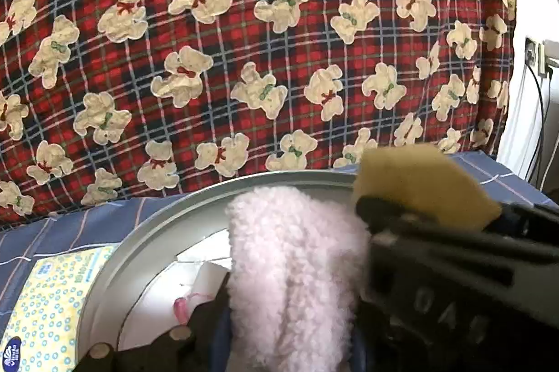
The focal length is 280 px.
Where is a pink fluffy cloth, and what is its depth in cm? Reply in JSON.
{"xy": [299, 249], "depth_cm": 10.2}
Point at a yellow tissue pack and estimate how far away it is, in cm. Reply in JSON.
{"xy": [53, 280], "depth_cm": 14.6}
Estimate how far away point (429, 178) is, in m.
0.113
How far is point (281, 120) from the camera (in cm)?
35.9
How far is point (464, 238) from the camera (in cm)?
7.0
